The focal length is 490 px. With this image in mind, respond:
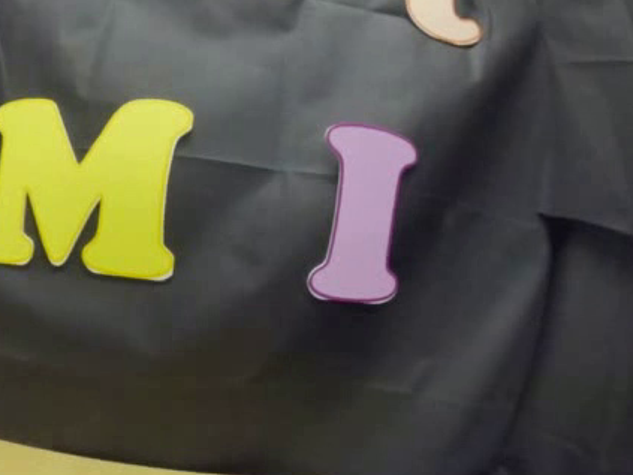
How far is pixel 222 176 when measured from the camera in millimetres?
766

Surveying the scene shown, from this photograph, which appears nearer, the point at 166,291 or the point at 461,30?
the point at 166,291

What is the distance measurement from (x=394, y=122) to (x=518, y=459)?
80.4 centimetres

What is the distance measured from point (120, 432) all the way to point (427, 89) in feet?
2.89

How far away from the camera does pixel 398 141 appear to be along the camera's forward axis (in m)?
0.83

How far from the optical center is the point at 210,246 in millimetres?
756

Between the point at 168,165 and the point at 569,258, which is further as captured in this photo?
the point at 569,258

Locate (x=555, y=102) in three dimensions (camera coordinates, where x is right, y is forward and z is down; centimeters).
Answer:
(55.2, 99.9, -38.0)

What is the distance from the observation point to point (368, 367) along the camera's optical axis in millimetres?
824

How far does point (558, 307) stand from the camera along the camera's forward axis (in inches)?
37.29

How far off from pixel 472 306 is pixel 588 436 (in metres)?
0.39

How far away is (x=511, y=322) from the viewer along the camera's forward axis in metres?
0.92

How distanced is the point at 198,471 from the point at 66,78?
829mm

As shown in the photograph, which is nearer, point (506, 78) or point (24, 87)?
point (24, 87)

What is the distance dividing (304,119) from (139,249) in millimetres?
358

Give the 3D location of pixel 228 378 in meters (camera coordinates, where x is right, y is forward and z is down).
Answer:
(-0.141, 0.762, 0.257)

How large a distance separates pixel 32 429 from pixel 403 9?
3.738ft

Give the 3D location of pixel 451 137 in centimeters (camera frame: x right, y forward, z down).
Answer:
(24.7, 86.5, -21.6)

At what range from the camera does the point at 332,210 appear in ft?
2.60

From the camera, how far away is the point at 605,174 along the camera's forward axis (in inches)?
35.04

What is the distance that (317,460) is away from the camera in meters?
0.80
